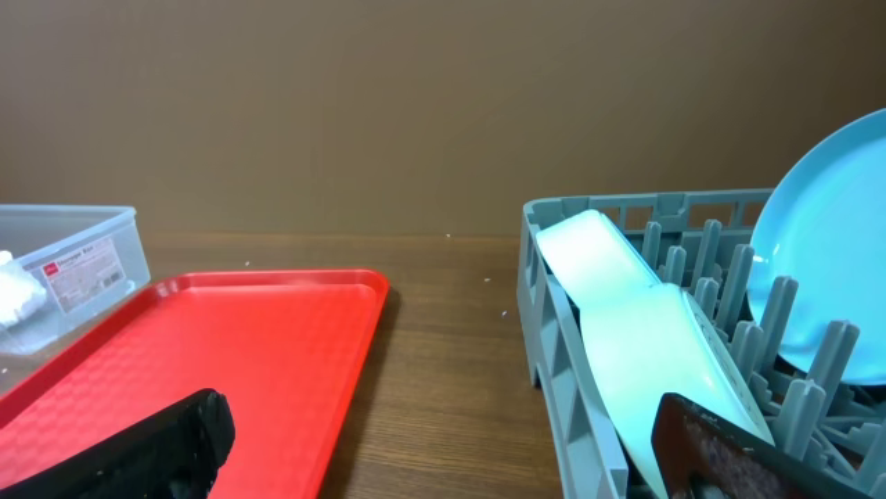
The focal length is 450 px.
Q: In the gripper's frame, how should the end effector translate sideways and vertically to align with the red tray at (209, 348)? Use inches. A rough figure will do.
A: To line the gripper up with the red tray at (209, 348) in its own frame, it should move 9 in left and 8 in down.
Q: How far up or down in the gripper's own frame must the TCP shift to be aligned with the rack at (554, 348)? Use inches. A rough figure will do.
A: The up/down offset of the rack at (554, 348) from the tool axis, in the gripper's frame, is 4 in down.
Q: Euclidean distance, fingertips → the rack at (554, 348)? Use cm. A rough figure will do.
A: Roughly 20 cm.
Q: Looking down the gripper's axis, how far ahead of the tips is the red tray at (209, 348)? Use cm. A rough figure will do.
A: Approximately 28 cm.
